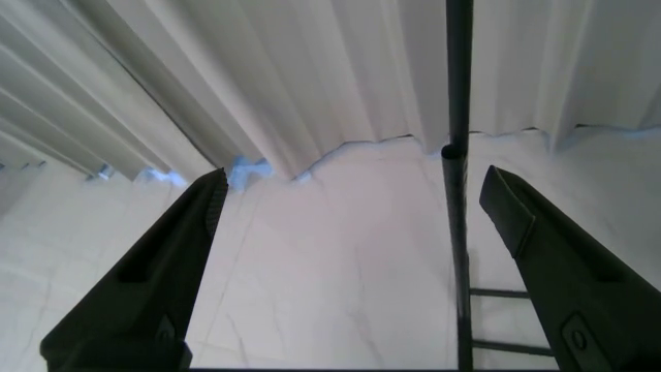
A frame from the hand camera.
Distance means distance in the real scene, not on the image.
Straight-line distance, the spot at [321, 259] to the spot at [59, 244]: 1.37 meters.
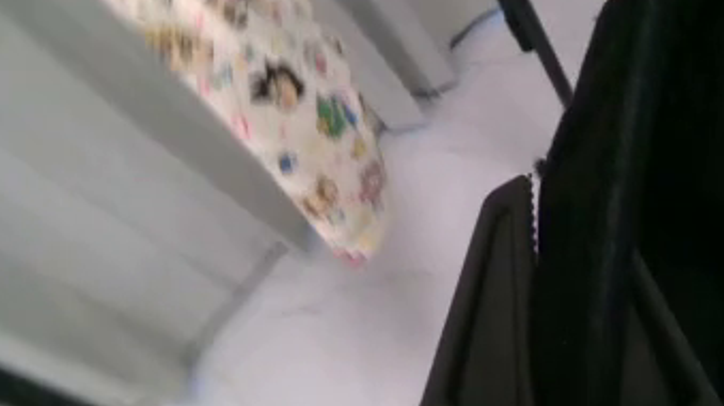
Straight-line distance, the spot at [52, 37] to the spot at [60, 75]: 0.07 meters.
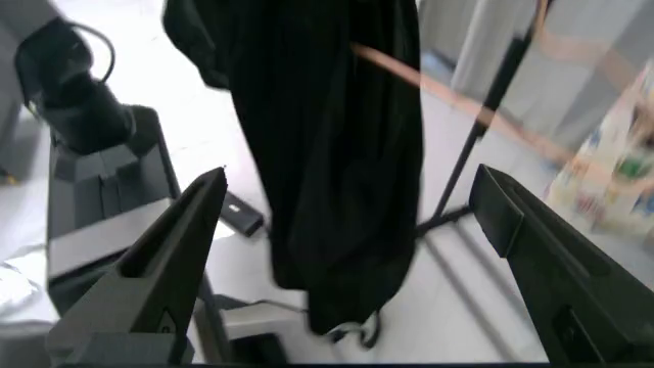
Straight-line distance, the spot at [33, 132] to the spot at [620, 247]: 2.52 meters.
